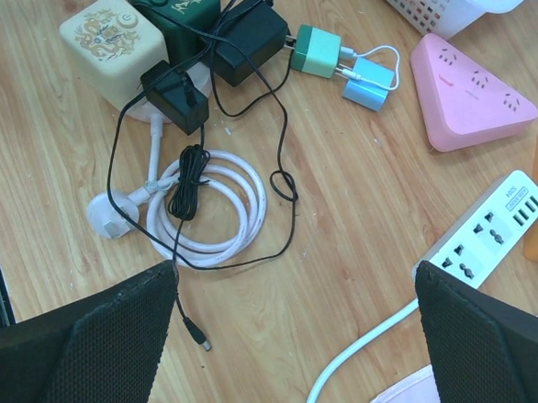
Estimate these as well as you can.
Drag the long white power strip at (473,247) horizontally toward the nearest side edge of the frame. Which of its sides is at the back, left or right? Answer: Left.
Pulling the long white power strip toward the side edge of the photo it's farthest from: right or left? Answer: Left.
